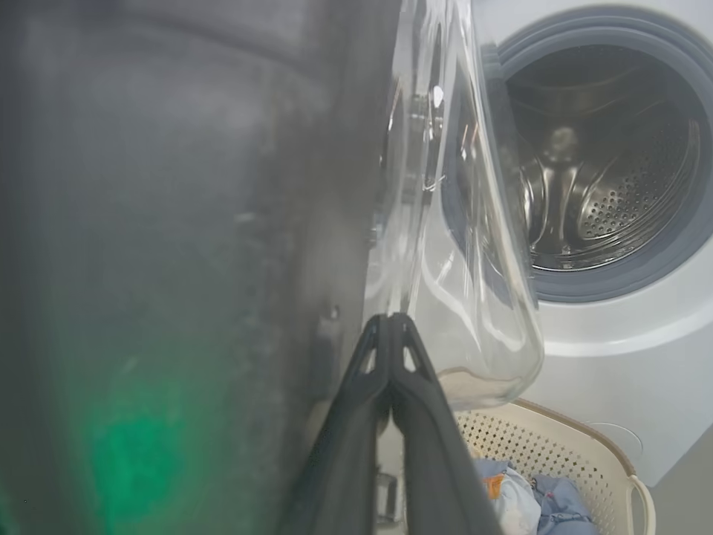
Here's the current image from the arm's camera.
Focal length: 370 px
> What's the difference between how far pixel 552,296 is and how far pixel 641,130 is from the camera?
112 mm
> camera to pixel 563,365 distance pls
490 mm
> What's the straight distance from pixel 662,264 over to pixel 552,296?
133 mm
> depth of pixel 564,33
334 mm
